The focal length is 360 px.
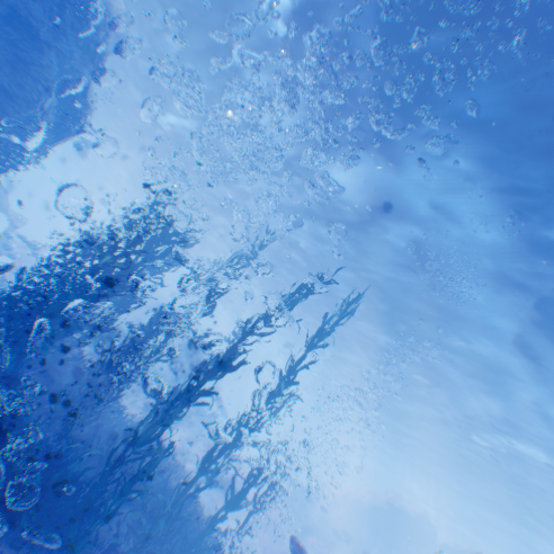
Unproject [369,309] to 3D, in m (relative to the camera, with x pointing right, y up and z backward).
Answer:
(5.27, -1.81, -19.71)

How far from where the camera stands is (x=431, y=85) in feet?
30.2

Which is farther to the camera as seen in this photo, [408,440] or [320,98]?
[408,440]

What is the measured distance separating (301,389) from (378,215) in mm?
38982

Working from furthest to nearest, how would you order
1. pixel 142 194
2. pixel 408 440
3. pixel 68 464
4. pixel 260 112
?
pixel 142 194, pixel 408 440, pixel 260 112, pixel 68 464

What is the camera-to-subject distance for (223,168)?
67.8 feet

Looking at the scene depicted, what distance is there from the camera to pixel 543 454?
17114 mm

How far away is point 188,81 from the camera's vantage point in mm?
17268

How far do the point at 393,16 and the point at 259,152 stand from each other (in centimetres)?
901

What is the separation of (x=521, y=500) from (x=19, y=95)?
110 feet

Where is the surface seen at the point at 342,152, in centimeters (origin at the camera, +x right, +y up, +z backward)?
(247, 454, -1315)

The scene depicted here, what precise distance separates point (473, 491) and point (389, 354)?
691 inches

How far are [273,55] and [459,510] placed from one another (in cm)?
4382

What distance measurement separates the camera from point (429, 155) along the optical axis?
34.8 feet

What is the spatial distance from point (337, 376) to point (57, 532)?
92.1 ft

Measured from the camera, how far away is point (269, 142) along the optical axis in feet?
52.3

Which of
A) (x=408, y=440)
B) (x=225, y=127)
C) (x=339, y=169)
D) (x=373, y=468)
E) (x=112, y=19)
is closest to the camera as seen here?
(x=112, y=19)

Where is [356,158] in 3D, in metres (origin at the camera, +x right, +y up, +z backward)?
(2.90, 4.25, -12.85)

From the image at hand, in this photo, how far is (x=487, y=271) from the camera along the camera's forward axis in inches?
470

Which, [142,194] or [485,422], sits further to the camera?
[142,194]

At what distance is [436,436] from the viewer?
25.8 m

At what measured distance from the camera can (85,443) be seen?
32.1 feet
